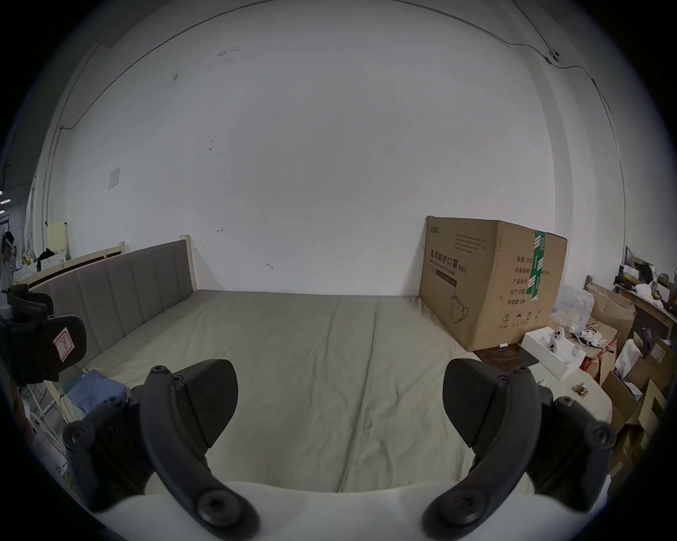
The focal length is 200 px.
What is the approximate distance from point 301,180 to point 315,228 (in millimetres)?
285

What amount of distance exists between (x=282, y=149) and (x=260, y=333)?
3.187 ft

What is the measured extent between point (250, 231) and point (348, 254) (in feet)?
1.945

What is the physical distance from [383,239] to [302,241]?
0.461 m

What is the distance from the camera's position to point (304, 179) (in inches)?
40.37

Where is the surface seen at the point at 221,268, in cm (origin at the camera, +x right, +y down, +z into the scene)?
(-75.7, -1.5, 115.5)

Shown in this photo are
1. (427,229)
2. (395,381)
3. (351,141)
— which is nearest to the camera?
(395,381)

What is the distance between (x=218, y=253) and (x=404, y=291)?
1.200 metres

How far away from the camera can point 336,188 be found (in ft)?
3.410

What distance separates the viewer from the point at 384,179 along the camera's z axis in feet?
3.359

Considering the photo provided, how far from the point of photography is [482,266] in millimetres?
595

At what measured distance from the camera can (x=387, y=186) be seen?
40.70 inches

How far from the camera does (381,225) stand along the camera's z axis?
43.08 inches

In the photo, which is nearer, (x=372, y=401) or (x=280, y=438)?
(x=280, y=438)

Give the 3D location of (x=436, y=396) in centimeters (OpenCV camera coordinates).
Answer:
(27.0, 34.7, 44.0)

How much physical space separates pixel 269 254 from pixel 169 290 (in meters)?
0.655

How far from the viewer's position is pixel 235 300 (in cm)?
103.1

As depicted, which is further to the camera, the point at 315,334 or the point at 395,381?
the point at 315,334

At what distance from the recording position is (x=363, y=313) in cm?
95.4

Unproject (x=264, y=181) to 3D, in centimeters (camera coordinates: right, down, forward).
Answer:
(-42.4, -51.3, 102.3)

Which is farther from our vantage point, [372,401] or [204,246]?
[204,246]

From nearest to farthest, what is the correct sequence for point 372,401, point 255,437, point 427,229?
point 255,437
point 372,401
point 427,229

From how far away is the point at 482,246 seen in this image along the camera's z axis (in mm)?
598
